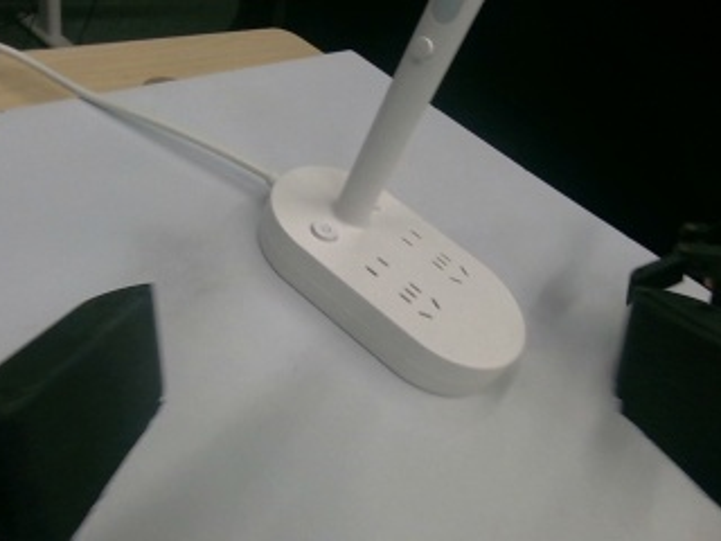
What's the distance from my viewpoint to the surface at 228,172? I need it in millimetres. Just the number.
337

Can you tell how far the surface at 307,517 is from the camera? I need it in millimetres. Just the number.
203

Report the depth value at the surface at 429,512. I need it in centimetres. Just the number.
22.6

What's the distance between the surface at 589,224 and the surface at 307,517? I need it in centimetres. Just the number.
42.2

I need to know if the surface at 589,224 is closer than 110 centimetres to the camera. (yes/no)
Yes

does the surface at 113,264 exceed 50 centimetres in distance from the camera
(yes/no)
No

